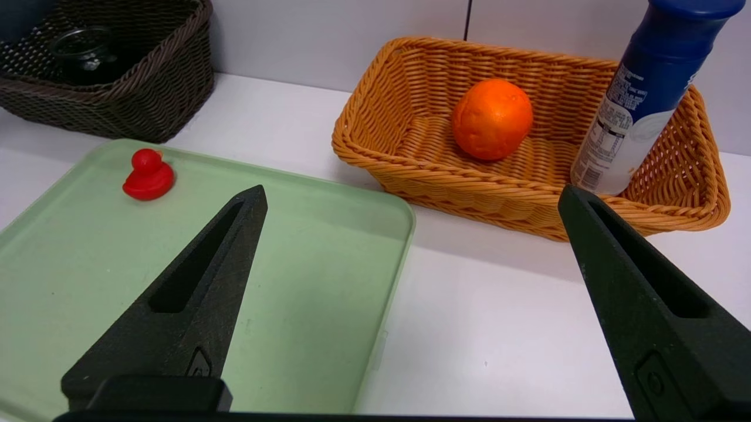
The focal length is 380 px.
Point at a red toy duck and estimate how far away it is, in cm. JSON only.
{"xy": [148, 175], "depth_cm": 38.2}
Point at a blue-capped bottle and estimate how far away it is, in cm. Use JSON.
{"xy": [639, 100], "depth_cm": 26.7}
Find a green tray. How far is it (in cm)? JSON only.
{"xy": [293, 281], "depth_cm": 32.9}
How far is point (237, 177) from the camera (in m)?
0.408
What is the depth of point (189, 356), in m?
0.073
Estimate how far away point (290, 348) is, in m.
0.293
